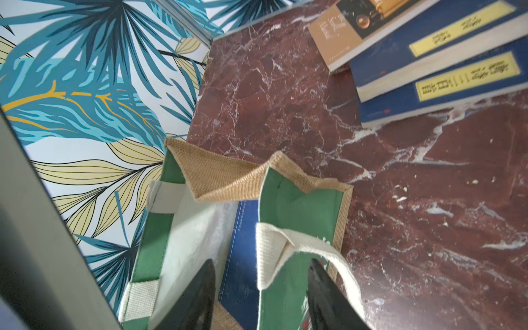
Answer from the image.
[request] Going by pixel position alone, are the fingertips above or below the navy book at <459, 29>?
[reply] below
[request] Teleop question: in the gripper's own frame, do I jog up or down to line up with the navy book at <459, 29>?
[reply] up
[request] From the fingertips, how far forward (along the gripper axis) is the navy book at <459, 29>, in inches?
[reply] ~9.0 in
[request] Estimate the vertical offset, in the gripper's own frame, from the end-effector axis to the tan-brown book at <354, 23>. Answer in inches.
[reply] 5.9 in up
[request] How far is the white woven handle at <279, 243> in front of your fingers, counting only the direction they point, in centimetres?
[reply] ~3.0 cm
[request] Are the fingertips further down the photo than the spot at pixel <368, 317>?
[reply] nope
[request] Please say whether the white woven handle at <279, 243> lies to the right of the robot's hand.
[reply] yep
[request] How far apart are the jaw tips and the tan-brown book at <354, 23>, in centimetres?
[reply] ~42.1 cm
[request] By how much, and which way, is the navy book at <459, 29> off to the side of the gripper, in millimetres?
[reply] 260 mm to the right
